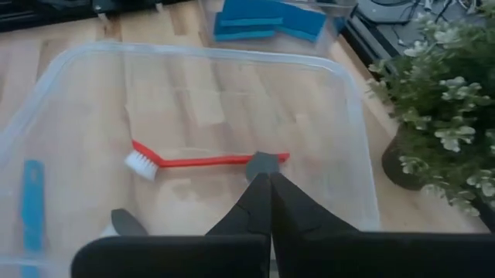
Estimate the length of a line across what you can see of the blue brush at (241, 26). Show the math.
Actual size ≈ 10.3 cm
Opposite edges: (214, 26), (274, 26)
Size in pixels = 274 - 214 = 60 px
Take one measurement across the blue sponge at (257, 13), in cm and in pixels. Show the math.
Actual size ≈ 10.2 cm
Opposite edges: (222, 13), (281, 13)
Size in pixels = 281 - 222 = 59 px
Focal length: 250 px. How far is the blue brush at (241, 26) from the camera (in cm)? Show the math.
Depth = focal length · actual size / size in pixels = 250 · 10.3 / 60 = 42.9 cm
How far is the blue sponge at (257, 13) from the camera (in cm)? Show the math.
Depth = focal length · actual size / size in pixels = 250 · 10.2 / 59 = 43.2 cm
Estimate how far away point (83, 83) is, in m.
0.394
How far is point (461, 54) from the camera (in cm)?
17.8
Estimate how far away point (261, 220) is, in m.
0.064
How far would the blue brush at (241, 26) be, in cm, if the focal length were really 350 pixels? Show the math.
Depth = focal length · actual size / size in pixels = 350 · 10.3 / 60 = 60.1 cm
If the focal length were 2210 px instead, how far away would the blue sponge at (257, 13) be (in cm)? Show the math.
Depth = focal length · actual size / size in pixels = 2210 · 10.2 / 59 = 382.1 cm
